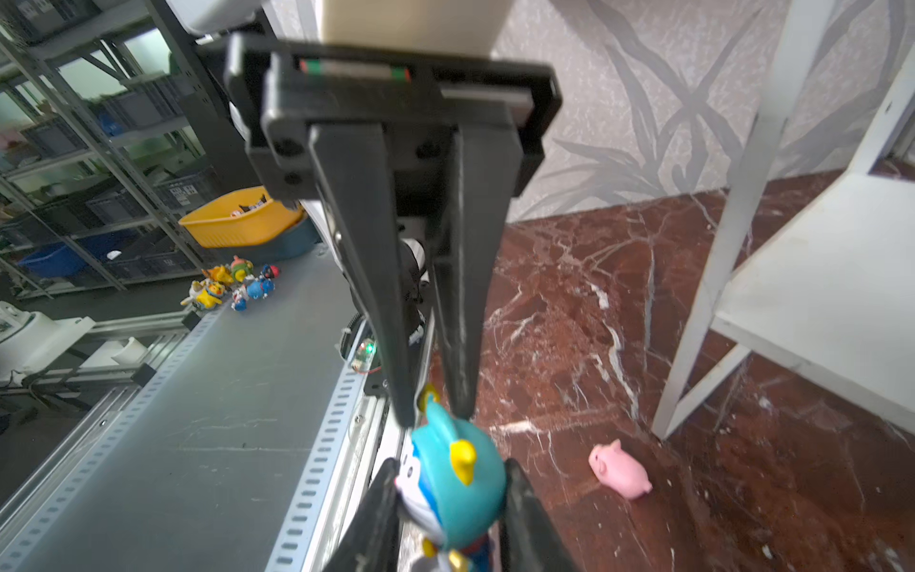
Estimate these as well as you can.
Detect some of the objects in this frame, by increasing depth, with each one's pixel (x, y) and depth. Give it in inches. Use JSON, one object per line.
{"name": "blue toy figurine", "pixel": [452, 484], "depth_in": 2.9}
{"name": "pink pig toy", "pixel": [614, 467], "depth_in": 11.0}
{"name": "blue toy figurine", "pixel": [255, 290], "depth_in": 25.6}
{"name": "yellow plastic bin", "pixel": [211, 224], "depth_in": 25.8}
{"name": "yellow toy figurine", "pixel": [207, 295], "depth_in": 26.3}
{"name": "yellow toy figurine", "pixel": [220, 274], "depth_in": 27.6}
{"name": "yellow toy figurine", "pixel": [240, 268], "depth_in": 27.8}
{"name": "dark blue plastic bin", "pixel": [300, 239], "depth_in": 28.8}

